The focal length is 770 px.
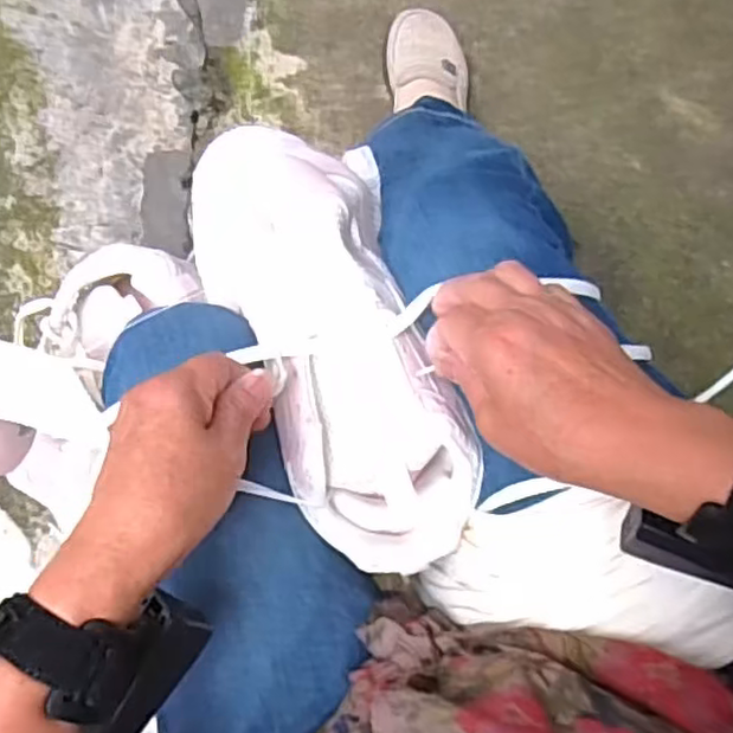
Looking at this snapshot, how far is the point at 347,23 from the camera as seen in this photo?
0.877 m

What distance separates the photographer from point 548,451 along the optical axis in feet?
1.068

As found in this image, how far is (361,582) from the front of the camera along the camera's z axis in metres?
0.444

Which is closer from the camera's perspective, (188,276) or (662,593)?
(662,593)

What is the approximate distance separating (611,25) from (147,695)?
0.845 m

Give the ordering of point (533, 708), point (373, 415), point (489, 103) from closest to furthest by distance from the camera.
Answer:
point (533, 708) → point (373, 415) → point (489, 103)

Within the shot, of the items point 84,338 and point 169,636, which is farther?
point 84,338

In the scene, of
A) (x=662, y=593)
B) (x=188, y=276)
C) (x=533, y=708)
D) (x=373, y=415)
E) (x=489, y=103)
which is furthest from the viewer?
(x=489, y=103)

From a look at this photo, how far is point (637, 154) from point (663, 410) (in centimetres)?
63.9

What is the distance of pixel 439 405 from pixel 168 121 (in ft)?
2.005

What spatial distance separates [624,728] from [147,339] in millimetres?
301

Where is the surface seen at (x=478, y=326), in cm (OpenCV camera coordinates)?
(5.0, -1.8, 35.0)

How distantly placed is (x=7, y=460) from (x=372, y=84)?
1.889ft

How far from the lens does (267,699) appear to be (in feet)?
1.301

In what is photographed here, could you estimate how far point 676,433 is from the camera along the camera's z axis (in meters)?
0.308

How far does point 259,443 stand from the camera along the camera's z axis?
1.389ft

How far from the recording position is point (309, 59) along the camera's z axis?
0.877 metres

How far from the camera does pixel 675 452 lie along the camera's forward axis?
11.94 inches

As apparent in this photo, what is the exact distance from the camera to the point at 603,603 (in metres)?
0.383

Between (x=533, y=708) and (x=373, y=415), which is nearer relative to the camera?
(x=533, y=708)

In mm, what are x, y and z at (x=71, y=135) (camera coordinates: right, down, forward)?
(-343, -269, 879)

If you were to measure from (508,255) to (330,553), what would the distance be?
0.192 metres

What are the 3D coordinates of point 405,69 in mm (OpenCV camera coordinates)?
(41, -312, 808)
